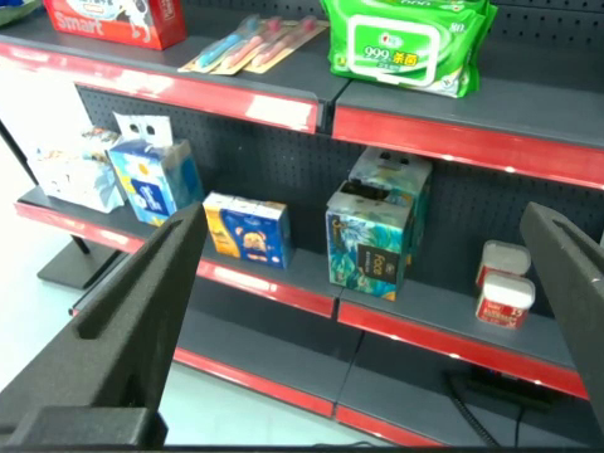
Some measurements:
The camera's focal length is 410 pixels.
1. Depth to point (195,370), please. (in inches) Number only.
46.2
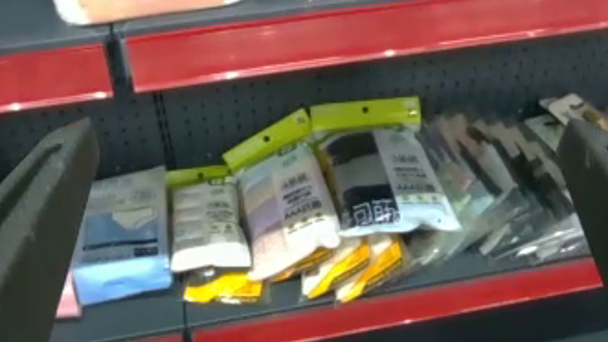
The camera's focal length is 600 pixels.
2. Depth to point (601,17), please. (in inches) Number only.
19.8
